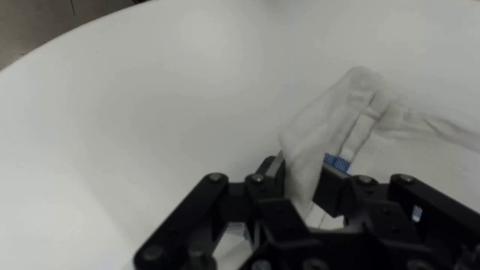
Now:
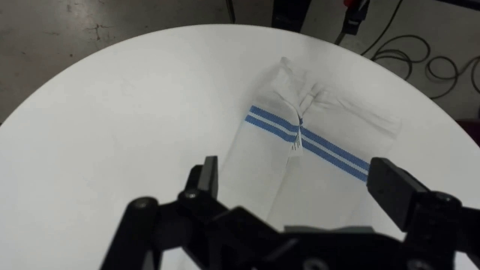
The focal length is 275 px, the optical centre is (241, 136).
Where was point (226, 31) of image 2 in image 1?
[110, 26]
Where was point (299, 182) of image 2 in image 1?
hidden
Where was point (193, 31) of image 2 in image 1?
[55, 46]
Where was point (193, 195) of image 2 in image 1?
on the gripper
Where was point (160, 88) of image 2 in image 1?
[35, 162]
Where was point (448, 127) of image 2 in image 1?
out of view
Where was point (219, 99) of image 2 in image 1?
[138, 146]
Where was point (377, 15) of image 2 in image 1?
out of view
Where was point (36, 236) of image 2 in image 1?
out of view
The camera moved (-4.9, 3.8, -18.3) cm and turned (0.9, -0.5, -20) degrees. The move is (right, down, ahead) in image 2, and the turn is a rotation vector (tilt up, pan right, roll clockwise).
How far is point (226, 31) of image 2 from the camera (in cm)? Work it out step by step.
In image 1: (110, 26)
Lens distortion: small
Without the rotation = (110, 26) rotated by (-0.9, 0.5, 20) degrees = (158, -6)
Shift in x = 158 - 226 = -68 px
Pixels from centre = 158 - 241 = -83 px
Depth = (focal length · move right - pixels from centre · move ahead) / shift = (275 · (-4.9) - (-83) · (-18.3)) / (-68) = (-1347.5 - 1518.9) / (-68) = -2866.4 / (-68) = 42.2 cm
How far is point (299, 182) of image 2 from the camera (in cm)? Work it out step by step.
In image 1: hidden, so can't triangulate
Estimated depth ≈ 39.3 cm
